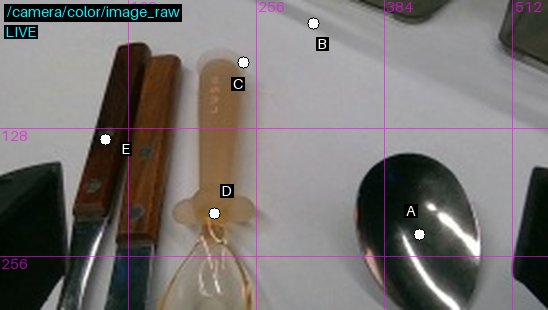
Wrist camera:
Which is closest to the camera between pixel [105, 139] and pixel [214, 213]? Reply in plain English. Of pixel [105, 139] and pixel [214, 213], the shallower in depth is pixel [214, 213].
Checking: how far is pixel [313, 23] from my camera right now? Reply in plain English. From the lens, pixel [313, 23] is about 0.242 m away.
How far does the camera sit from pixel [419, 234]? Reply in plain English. Pixel [419, 234] sits 0.144 m from the camera.
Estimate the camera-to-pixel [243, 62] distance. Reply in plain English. The camera is separated from pixel [243, 62] by 0.226 m.
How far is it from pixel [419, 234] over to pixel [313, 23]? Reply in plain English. Going straight from pixel [419, 234] to pixel [313, 23] covers 0.133 m.
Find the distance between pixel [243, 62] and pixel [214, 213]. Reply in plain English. Between pixel [243, 62] and pixel [214, 213], the distance is 0.091 m.
